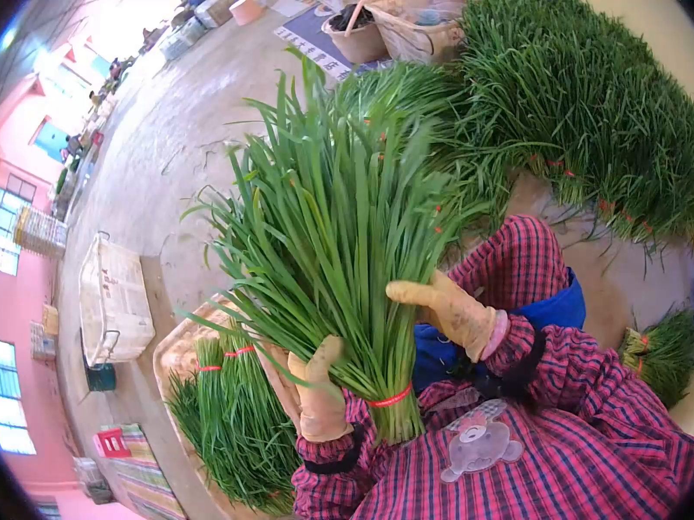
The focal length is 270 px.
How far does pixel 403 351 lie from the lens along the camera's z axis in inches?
12.02

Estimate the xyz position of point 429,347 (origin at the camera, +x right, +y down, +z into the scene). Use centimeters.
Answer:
(14.1, 15.1, 42.7)

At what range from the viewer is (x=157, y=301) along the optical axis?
118.6cm

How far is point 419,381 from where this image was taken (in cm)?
43.4

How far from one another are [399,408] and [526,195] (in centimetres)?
75.4

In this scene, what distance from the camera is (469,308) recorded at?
25.9cm

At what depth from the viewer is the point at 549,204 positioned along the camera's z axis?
68.2 centimetres

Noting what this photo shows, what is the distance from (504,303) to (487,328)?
131mm

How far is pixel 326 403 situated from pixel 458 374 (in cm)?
25.2

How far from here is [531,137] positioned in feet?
1.867

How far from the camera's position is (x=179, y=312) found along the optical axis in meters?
1.121

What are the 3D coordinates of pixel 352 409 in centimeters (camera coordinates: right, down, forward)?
(0.8, 28.9, 46.0)

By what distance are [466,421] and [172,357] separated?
0.863 metres

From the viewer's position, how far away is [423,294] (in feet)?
0.878

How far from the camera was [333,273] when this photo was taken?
0.281 m

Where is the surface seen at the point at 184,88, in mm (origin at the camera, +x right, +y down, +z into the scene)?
(-1610, -1659, 1842)

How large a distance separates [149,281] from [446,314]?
1.571 m

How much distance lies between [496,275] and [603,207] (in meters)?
0.662
